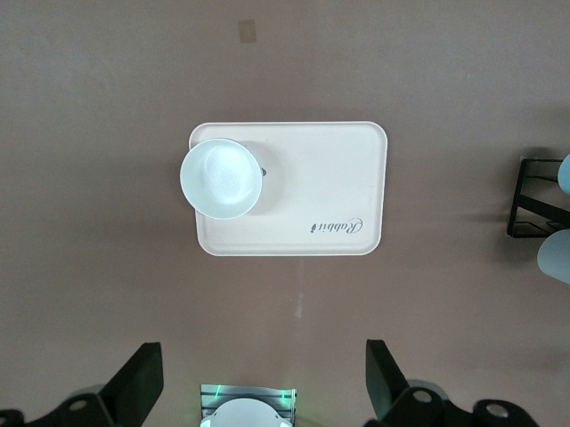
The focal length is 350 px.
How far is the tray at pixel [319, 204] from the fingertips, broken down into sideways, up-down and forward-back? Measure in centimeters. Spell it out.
Right: six centimetres / up: five centimetres / forward: forty-one centimetres

